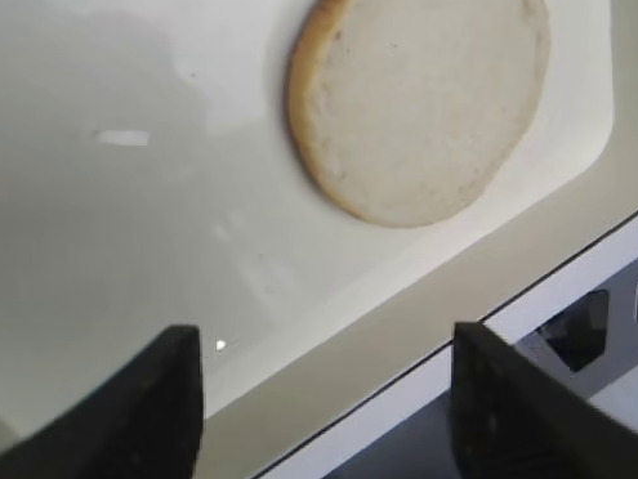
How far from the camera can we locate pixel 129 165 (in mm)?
163

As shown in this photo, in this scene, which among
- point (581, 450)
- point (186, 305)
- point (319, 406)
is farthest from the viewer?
point (319, 406)

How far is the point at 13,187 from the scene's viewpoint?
0.501 ft

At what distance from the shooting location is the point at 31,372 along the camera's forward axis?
0.177m

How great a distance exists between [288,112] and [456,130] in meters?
0.054

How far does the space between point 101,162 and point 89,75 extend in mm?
22

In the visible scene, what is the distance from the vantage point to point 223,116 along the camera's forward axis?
169 mm

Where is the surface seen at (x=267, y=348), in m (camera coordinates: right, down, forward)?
(-0.017, 0.037, 0.215)

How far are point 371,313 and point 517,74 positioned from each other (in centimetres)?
9.5

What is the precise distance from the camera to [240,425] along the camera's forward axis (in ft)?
0.697

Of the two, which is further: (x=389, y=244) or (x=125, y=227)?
(x=389, y=244)

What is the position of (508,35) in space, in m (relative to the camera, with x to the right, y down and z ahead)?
(0.056, -0.060, 0.186)

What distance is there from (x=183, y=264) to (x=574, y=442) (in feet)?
0.427

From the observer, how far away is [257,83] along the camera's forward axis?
169mm

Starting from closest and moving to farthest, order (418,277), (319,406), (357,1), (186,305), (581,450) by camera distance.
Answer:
(581,450)
(357,1)
(186,305)
(319,406)
(418,277)

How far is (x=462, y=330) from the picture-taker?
113 millimetres

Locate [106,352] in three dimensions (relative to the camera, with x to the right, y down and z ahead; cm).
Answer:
(-6.2, 3.3, 18.6)

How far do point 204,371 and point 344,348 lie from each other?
0.049 m

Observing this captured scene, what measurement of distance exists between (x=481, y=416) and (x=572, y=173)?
0.176m

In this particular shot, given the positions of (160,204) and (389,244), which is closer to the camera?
(160,204)

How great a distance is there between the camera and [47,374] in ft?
0.591

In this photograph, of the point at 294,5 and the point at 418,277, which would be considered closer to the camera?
the point at 294,5

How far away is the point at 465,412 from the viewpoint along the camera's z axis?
109mm
